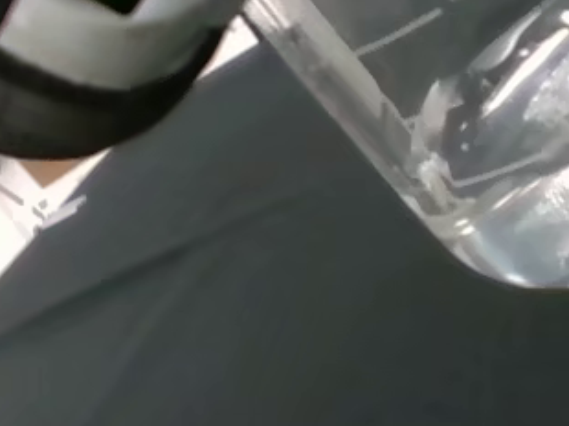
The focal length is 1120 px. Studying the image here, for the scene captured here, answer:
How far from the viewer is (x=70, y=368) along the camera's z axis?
20.24 inches

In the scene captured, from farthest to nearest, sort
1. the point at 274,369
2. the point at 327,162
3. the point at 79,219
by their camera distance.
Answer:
the point at 79,219
the point at 327,162
the point at 274,369

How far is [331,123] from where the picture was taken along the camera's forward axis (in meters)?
0.582

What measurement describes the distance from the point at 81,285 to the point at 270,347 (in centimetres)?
23.2

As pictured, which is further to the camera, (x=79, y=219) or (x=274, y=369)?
(x=79, y=219)

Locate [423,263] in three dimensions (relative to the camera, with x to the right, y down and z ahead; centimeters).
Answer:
(4.8, 1.8, 38.6)

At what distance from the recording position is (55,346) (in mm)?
551

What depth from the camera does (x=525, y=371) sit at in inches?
11.67

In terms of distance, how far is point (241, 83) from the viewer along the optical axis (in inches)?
30.86

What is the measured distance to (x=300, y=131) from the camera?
604 mm

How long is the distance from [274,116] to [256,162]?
62mm

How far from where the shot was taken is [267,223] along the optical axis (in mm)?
516

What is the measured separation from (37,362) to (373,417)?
10.52 inches

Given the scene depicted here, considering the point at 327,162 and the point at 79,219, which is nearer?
the point at 327,162

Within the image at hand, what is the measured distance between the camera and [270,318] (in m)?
0.425

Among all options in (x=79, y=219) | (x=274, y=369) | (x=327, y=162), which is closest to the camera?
(x=274, y=369)

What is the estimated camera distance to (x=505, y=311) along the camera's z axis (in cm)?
32.7

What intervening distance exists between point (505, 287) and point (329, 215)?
0.149 metres

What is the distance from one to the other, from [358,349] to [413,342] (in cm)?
2.4

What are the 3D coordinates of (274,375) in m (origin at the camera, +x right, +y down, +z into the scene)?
(-0.004, 0.056, 0.384)

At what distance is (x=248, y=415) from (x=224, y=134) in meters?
0.342

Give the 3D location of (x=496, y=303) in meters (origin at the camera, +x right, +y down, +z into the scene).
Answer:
(0.064, 0.027, 0.333)
